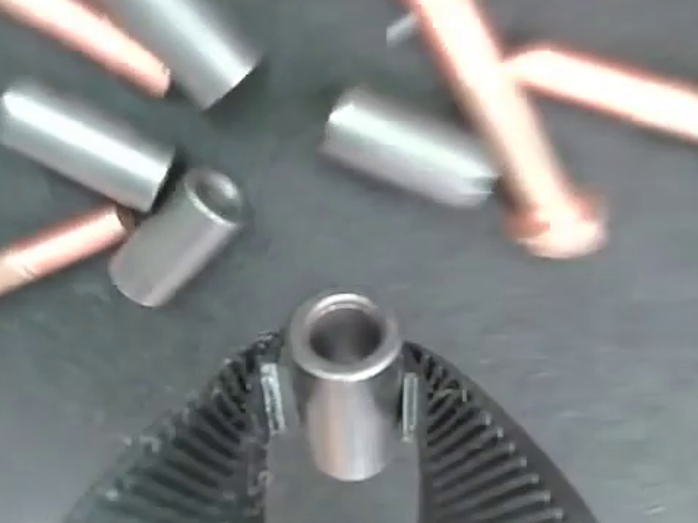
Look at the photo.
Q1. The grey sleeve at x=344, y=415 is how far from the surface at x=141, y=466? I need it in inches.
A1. 1.4 in

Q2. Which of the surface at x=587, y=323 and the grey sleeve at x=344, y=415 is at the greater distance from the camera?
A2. The surface at x=587, y=323

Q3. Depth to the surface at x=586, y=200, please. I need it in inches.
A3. 6.1 in

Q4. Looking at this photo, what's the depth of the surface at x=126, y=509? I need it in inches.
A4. 3.4 in

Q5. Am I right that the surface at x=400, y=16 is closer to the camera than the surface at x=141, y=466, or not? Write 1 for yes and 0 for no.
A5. 0

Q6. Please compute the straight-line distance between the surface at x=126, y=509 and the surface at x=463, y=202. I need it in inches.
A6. 3.8 in

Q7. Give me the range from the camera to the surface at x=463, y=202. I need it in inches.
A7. 5.9 in

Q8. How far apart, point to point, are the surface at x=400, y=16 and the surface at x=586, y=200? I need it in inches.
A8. 2.4 in

